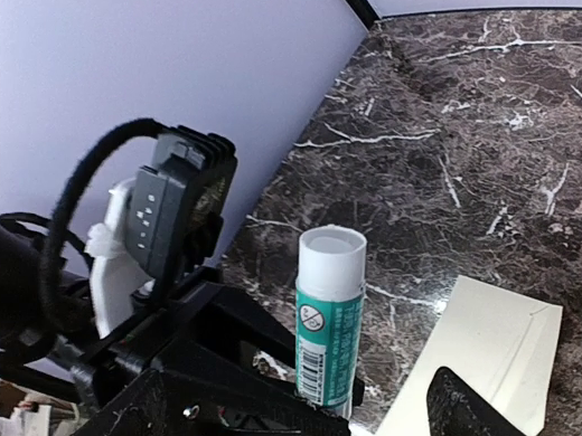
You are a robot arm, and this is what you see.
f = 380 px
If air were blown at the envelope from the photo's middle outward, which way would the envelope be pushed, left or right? right
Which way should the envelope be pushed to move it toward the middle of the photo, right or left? left
